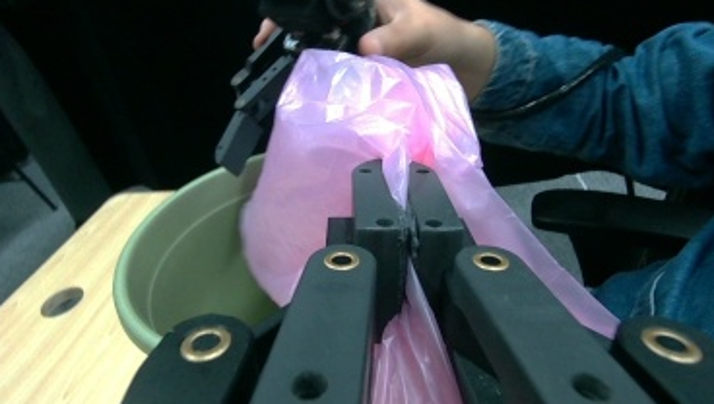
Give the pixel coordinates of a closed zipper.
There isn't a closed zipper in this view.
Next: the spot at pixel 8,20 or the bag at 373,140, which is closer to the camera? Answer in a sentence.
That's the bag at 373,140.
